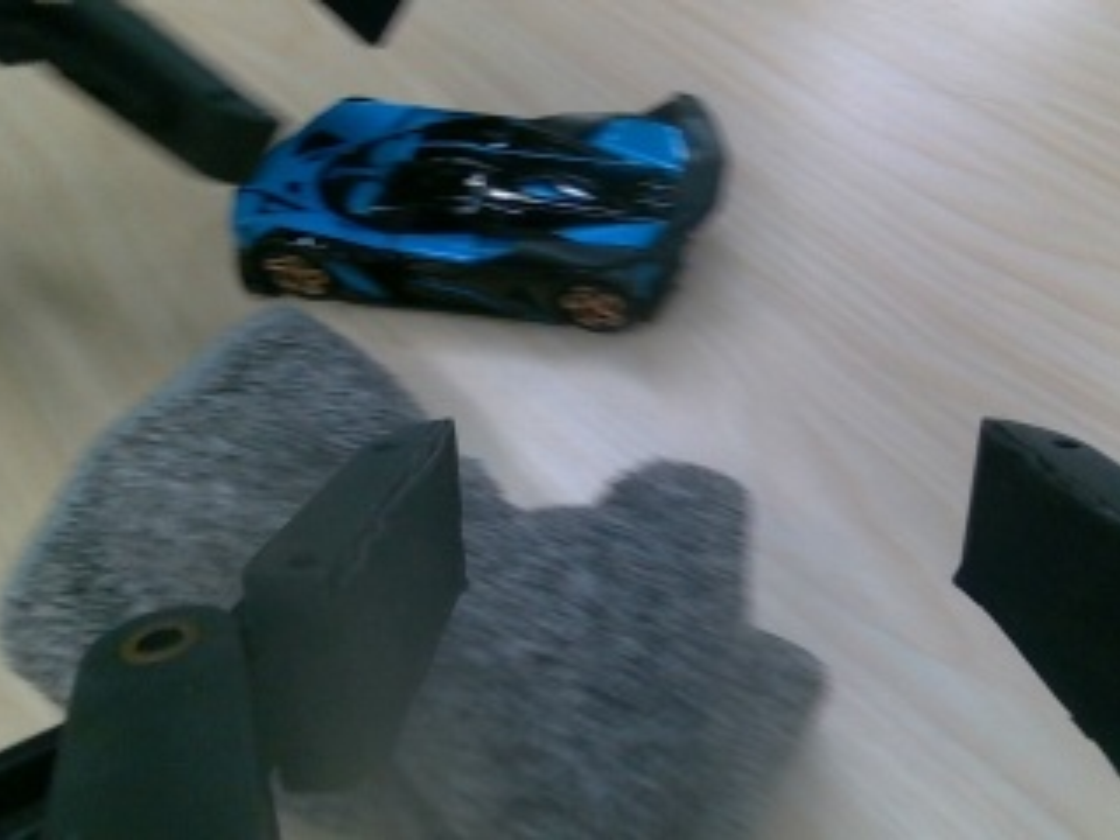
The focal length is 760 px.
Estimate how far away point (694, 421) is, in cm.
20.4
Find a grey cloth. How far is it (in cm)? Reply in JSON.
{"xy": [610, 708], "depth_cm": 13.8}
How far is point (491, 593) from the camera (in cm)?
15.5
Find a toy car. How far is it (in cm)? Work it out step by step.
Pixel: (432, 208)
Edges: (236, 217), (708, 212)
Span in pixels = sqrt((708 - 236)^2 + (217 - 212)^2) = 472 px
Actual span ≈ 13.5 cm
Distance from the camera = focal length * actual span / span in pixels = 760 * 13.5 / 472 = 21.7 cm
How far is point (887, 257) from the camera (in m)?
0.233
